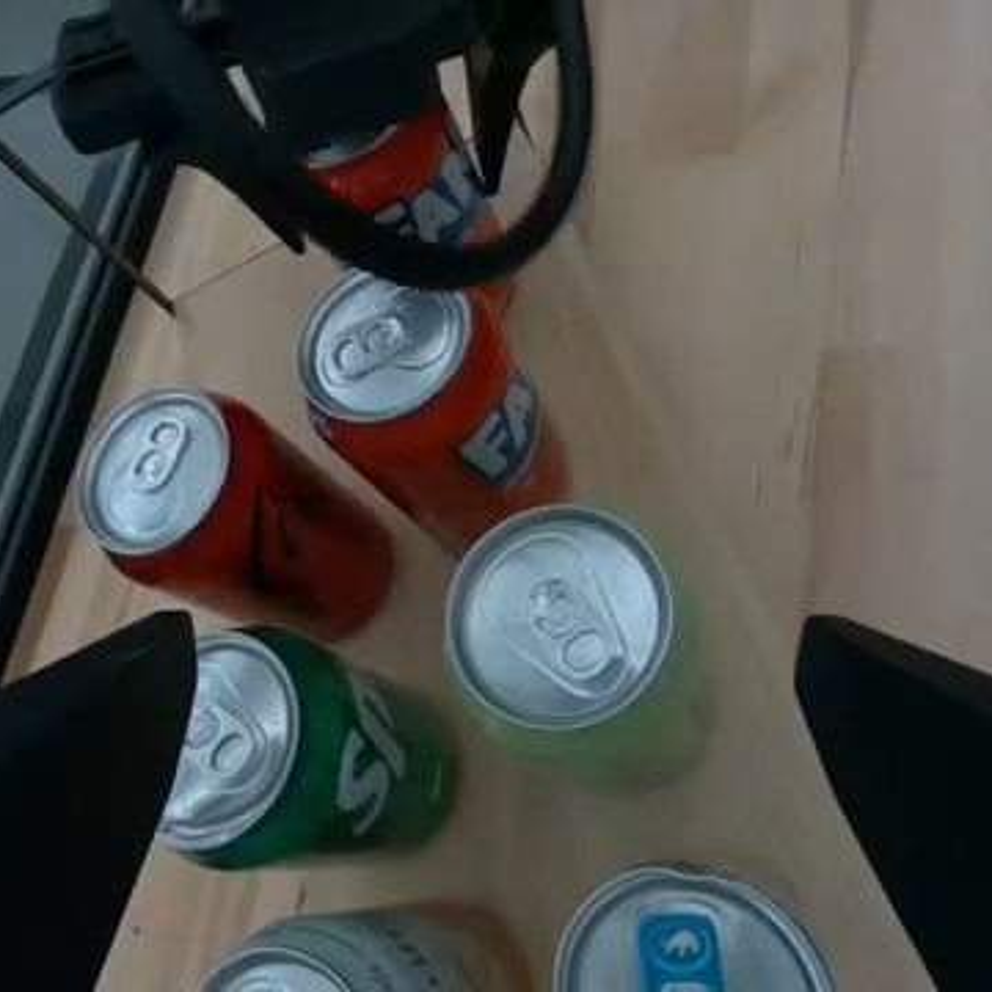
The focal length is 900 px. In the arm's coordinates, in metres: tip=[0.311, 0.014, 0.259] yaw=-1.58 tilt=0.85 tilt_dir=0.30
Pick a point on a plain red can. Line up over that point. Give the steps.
Plain red can: at (213, 508)
Going straight down, the gripper lands at: (681, 836)
Gap right in the picture ≈ -0.113 m
Gap up in the picture ≈ 0.085 m
Picture right, in the arm's axes = (cos(yaw), sin(yaw)) = (cos(-1.58), sin(-1.58)) = (-0.009, -1.000)
Picture up, in the arm's axes = (-sin(yaw), cos(yaw)) = (1.000, -0.009)
Move = gap right · picture right + gap up · picture up = -0.113 · (-0.009, -1.000) + 0.085 · (1.000, -0.009) = (0.086, 0.112) m
Goal = tip + move = (0.311, 0.014) + (0.086, 0.112) = (0.397, 0.126) m
Length of the move = √(0.086² + 0.112²) = 0.141 m
Lined up already (within 0.02 m)? 0.141 ≥ 0.02, so no
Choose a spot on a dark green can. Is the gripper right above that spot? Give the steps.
Dark green can: at (282, 750)
Going straight down, the gripper lands at: (681, 836)
Gap right in the picture ≈ -0.085 m
Gap up in the picture ≈ 0.013 m
Picture right, in the arm's axes = (cos(yaw), sin(yaw)) = (cos(-1.58), sin(-1.58)) = (-0.009, -1.000)
Picture up, in the arm's axes = (-sin(yaw), cos(yaw)) = (1.000, -0.009)
Move = gap right · picture right + gap up · picture up = -0.085 · (-0.009, -1.000) + 0.013 · (1.000, -0.009) = (0.014, 0.085) m
Goal = tip + move = (0.311, 0.014) + (0.014, 0.085) = (0.325, 0.099) m
Length of the move = √(0.014² + 0.085²) = 0.086 m
Lined up (within 0.02 m)? 0.086 ≥ 0.02, so no
